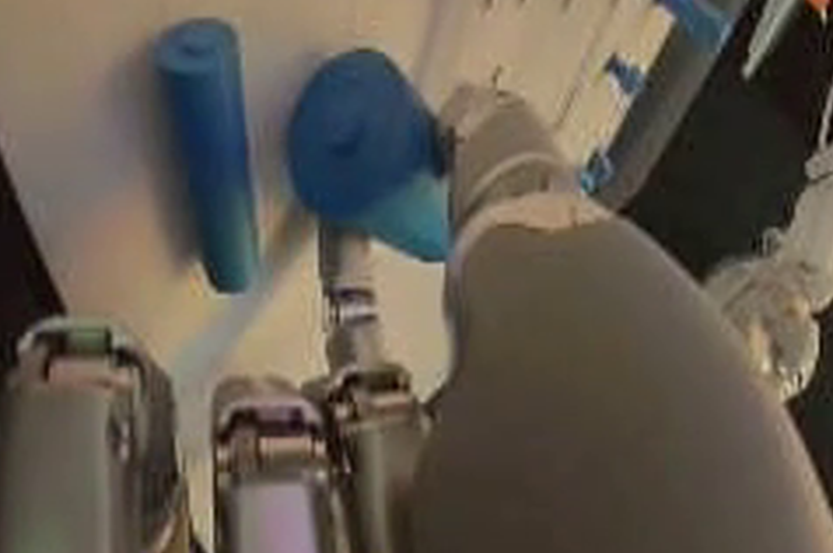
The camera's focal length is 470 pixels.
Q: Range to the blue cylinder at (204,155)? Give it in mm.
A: approx. 79 millimeters
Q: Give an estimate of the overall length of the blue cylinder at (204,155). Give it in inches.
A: approx. 2.0 inches
